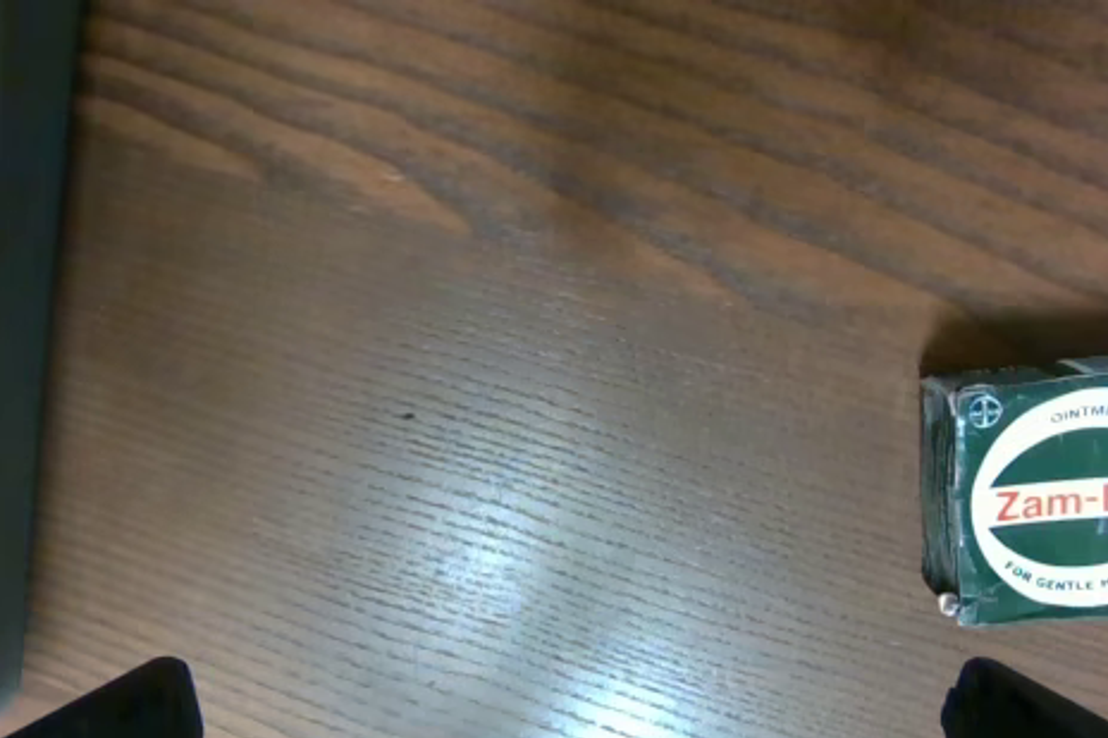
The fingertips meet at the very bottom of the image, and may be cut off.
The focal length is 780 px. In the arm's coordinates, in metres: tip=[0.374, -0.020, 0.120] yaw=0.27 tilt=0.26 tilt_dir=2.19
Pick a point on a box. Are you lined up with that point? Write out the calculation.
Box: at (1075, 445)
Where the gripper would land: (601, 457)
Gap right in the picture ≈ 0.114 m
Gap up in the picture ≈ 0.013 m
Picture right, in the arm's axes = (cos(yaw), sin(yaw)) = (cos(0.27), sin(0.27)) = (0.964, 0.267)
Picture up, in the arm's axes = (-sin(yaw), cos(yaw)) = (-0.267, 0.964)
Move = gap right × picture right + gap up × picture up = 0.114 × (0.964, 0.267) + 0.013 × (-0.267, 0.964) = (0.106, 0.043) m
Goal = tip + move = (0.374, -0.020) + (0.106, 0.043) = (0.480, 0.023) m
Length of the move = √(0.106² + 0.043²) = 0.114 m
Lined up (within 0.02 m)? 0.114 ≥ 0.02, so no
